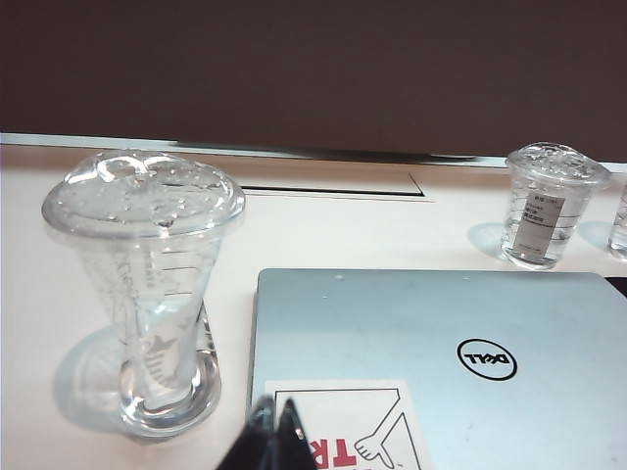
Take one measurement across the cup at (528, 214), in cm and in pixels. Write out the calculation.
Real size: about 12.7 cm
Edges: (504, 253), (571, 148)
Size in the image = sqrt((571 - 504)^2 + (253 - 148)^2) = 125 px
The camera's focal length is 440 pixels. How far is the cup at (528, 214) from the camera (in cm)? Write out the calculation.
Distance from the camera = focal length * real size / size in the image = 440 * 12.7 / 125 = 44.7 cm
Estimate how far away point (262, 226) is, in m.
0.510
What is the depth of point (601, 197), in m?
0.675
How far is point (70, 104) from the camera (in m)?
0.659
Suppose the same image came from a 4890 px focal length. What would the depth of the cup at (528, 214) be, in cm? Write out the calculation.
Distance from the camera = focal length * real size / size in the image = 4890 * 12.7 / 125 = 496.8 cm
